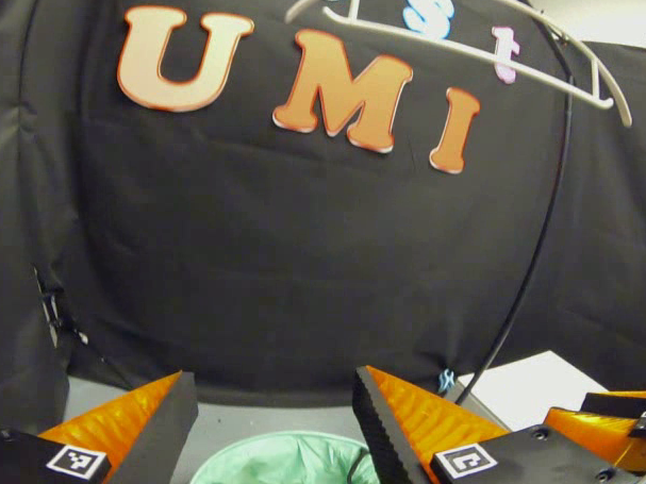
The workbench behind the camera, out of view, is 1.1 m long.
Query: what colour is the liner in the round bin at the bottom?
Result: The liner is light green.
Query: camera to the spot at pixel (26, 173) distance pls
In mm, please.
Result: 587 millimetres
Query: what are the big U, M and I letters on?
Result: on the black cloth backdrop
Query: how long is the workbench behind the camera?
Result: The workbench is 1.1 m long.
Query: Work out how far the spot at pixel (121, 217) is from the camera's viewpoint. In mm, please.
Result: 785 millimetres
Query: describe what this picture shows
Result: A gripper with orange and black fingers is above a lined bin, facing a black cloth with decorative letters on it and a white hanger near the top.
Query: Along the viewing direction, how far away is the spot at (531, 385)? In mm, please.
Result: 725 millimetres
